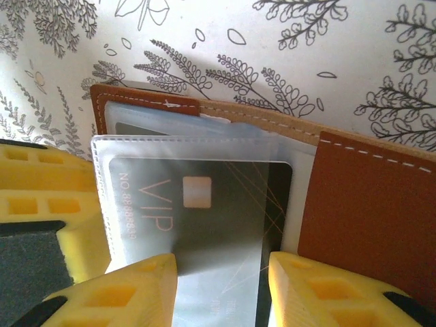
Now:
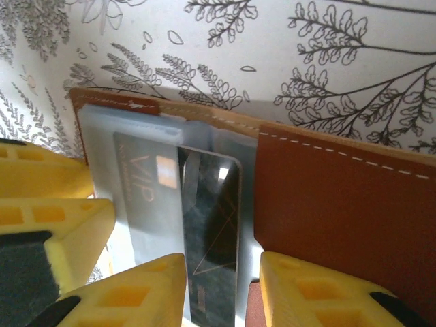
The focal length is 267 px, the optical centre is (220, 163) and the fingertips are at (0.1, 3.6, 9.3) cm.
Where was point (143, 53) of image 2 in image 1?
[191, 52]
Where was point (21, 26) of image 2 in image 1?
[32, 17]
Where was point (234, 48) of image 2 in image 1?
[312, 51]
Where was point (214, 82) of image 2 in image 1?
[281, 88]
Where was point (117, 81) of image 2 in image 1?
[154, 82]
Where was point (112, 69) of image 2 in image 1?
[149, 69]
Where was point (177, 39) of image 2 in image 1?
[238, 39]
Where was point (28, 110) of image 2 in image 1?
[33, 110]
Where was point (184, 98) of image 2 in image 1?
[239, 103]
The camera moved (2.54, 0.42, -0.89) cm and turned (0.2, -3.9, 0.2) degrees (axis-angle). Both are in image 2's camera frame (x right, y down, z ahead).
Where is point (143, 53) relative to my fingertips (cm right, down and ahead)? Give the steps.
In image 1: (191, 52)
Lens distortion: small
With the camera's turn undone = (191, 52) rotated by (-0.2, 3.9, -0.2) degrees = (209, 54)
Disparity in x = 209 - 143 = 66 px
Pixels from centre = 209 - 220 = -11 px
Depth = (focal length * move right - pixels from centre * move ahead) / disparity = (267 * 2.54 - (-11) * (-0.89)) / 66 = (678.18 - 9.79) / 66 = 668.39 / 66 = 10.1 cm
Right of the camera = (x - centre x) * depth / focal length = (143 - 220) * 10.1 / 267 = -2.9 cm
Down from the camera = (y - centre y) * depth / focal length = (53 - 163) * 10.1 / 267 = -4.2 cm
From the fingertips = (right, down, depth) - fingertips = (-2.9, -4.2, 10.1) - (0.1, 3.6, 9.3) = (-3.0, -7.8, 0.8) cm
Between the fingers? no
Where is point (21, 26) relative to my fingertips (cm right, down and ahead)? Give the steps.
In image 1: (32, 17)
Lens distortion: small
With the camera's turn undone = (32, 17) rotated by (-0.2, 3.9, -0.2) degrees = (58, 25)
Disparity in x = 58 - 21 = 37 px
Pixels from centre = 58 - 220 = -162 px
Depth = (focal length * move right - pixels from centre * move ahead) / disparity = (267 * 2.54 - (-162) * (-0.89)) / 37 = (678.18 - 144.18) / 37 = 534 / 37 = 14.4 cm
Right of the camera ~ -10.9 cm
Down from the camera ~ -7.5 cm
From the fingertips = (right, down, depth) - fingertips = (-10.9, -7.5, 14.4) - (0.1, 3.6, 9.3) = (-11.0, -11.1, 5.1) cm
Between the fingers? no
